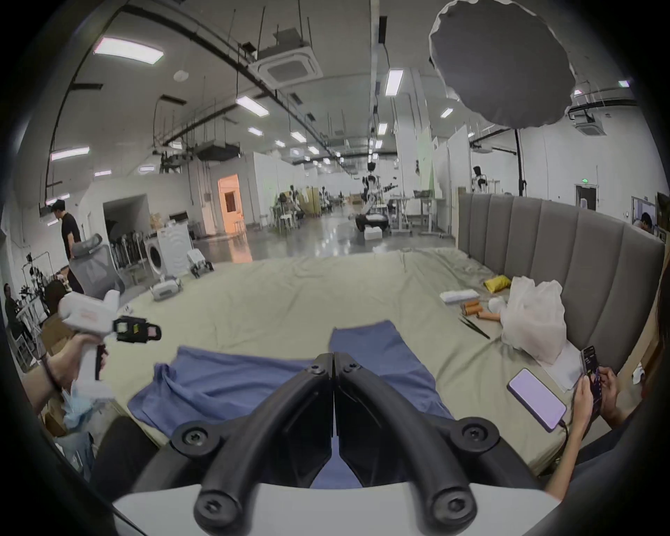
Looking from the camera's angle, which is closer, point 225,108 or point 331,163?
point 225,108

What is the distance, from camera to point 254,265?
1.18 meters

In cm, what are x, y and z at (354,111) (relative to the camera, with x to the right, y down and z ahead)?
(75.6, -607.9, 610.2)

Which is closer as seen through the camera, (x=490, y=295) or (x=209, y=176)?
(x=490, y=295)

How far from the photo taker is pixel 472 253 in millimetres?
881

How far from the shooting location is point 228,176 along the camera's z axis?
21.270ft

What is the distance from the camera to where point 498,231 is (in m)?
0.65

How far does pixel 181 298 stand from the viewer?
0.80m

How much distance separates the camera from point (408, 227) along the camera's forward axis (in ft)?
14.12

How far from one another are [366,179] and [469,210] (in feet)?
11.23

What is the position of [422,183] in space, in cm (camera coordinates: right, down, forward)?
(187.4, -183.1, 375.6)

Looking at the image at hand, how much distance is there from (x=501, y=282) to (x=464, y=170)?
2.42m

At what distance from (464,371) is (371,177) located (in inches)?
162.27

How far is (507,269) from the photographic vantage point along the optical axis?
59.7 centimetres

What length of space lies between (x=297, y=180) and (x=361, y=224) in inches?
177.30

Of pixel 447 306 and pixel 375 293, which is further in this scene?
pixel 375 293

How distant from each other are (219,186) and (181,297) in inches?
301.80

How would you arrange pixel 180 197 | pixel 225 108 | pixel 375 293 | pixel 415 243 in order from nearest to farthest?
pixel 375 293
pixel 415 243
pixel 225 108
pixel 180 197

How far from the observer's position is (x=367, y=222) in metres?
4.05

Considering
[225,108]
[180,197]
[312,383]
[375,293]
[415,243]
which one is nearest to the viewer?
[312,383]

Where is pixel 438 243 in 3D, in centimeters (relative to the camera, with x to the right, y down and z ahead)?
(169.7, -40.9, 298.0)

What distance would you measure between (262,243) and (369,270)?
407.9 cm

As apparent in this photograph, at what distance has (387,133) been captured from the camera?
6217 mm
